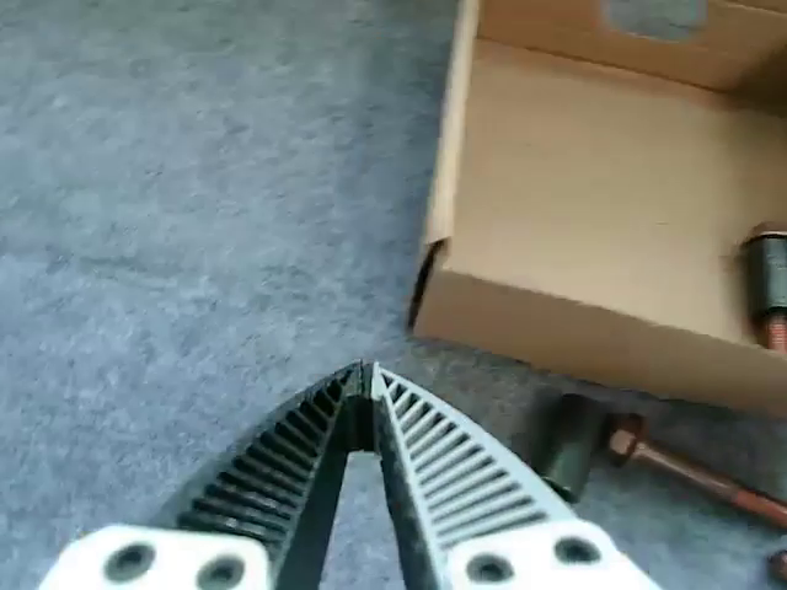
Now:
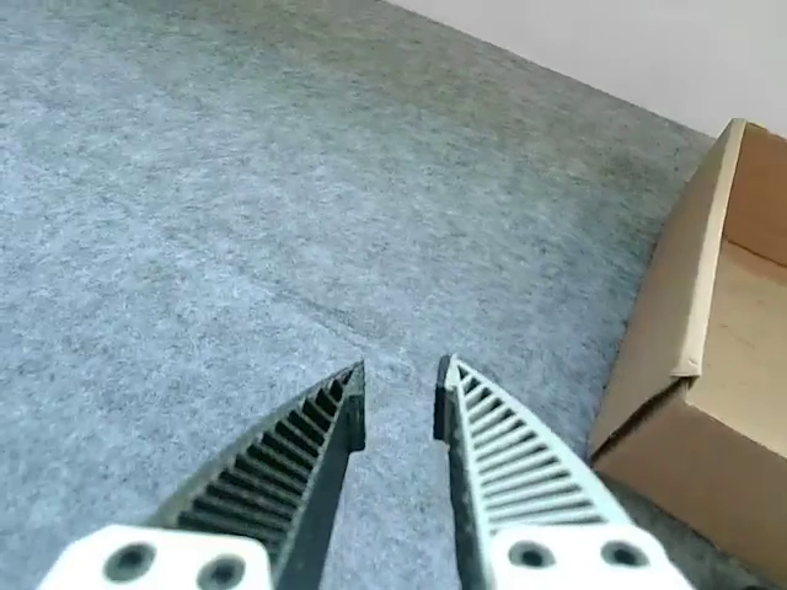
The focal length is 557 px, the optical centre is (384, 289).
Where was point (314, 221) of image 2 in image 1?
[71, 165]
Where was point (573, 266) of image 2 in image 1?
[368, 127]
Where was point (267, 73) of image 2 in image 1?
out of view
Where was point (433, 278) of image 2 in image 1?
[220, 189]
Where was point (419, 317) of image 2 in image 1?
[214, 237]
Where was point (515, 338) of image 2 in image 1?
[320, 226]
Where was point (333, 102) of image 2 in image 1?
[56, 7]
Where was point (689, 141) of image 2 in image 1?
out of view
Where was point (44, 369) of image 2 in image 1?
out of view
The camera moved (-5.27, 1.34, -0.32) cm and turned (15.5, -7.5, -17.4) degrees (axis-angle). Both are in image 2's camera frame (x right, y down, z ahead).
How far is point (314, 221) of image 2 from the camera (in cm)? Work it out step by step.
Match in image 1: (71, 165)
Lens distortion: small
Corrected for the turn = (71, 165) rotated by (-15.5, 7.5, 17.4) degrees = (194, 250)
Parallax in x = 194 - 314 = -120 px
Pixels from centre = 194 - 384 = -190 px
Depth = (focal length * move right - pixels from centre * move ahead) / parallax = (557 * (-5.27) - (-190) * (-0.32)) / (-120) = (-2935.39 - 60.8) / (-120) = -2996.19 / (-120) = 25.0 cm
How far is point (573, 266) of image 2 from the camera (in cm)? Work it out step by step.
Match in image 1: (368, 127)
Lens distortion: small
Corrected for the turn = (368, 127) rotated by (-15.5, 7.5, 17.4) degrees = (465, 293)
Parallax in x = 465 - 573 = -108 px
Pixels from centre = 465 - 384 = 81 px
Depth = (focal length * move right - pixels from centre * move ahead) / parallax = (557 * (-5.27) - 81 * (-0.32)) / (-108) = (-2935.39 - (-25.92)) / (-108) = -2909.47 / (-108) = 26.9 cm
